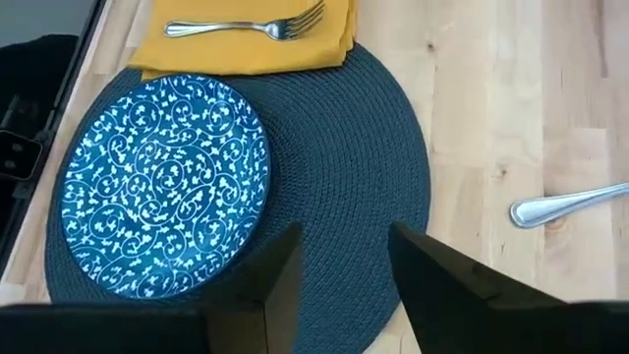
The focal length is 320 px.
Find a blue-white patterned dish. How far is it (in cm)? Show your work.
Location: (167, 181)
Edge pixels: (98, 282), (234, 90)
Apparent span = √((234 − 98)² + (282 − 90)²) = 235 px
True span ≈ 20.9 cm
Depth = focal length × true span / apparent span = 320 × 20.9 / 235 = 28.5 cm
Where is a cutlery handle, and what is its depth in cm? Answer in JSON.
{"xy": [534, 211], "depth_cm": 23.9}
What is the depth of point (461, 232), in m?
0.247
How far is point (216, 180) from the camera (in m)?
0.295
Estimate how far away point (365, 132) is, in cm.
28.5
